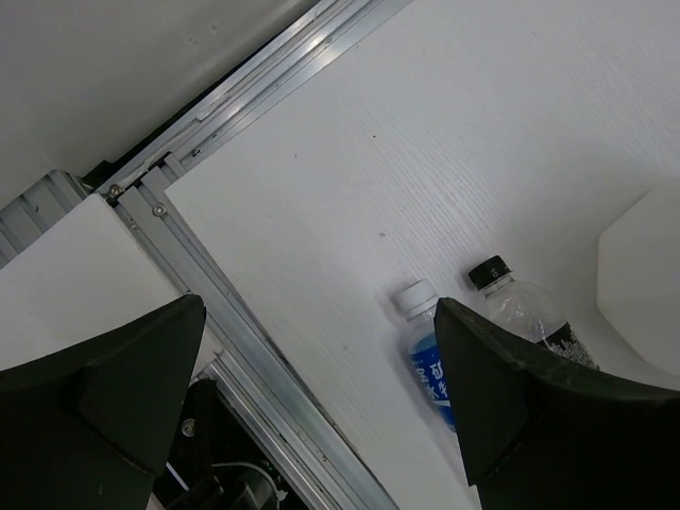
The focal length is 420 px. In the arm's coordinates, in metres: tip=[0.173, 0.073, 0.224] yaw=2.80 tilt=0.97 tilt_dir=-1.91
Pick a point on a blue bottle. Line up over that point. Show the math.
Blue bottle: pixel (417, 302)
Spot straight below the gripper: (329, 299)
Error right in the image ≈ 0.069 m
Error up in the image ≈ -0.002 m
Image right, in the arm's axes = (cos(yaw), sin(yaw)) = (cos(2.80), sin(2.80)) = (-0.942, 0.335)
Image up, in the arm's axes = (-sin(yaw), cos(yaw)) = (-0.335, -0.942)
Move = error right · image right + error up · image up = 0.069 · (-0.942, 0.335) + (-0.002) · (-0.335, -0.942) = (-0.064, 0.025) m
New position = tip + move = (0.173, 0.073) + (-0.064, 0.025) = (0.109, 0.098) m
Length of the move = √((-0.064)² + 0.025²) = 0.069 m
Already lined up (within 0.02 m)? 0.069 ≥ 0.02, so no
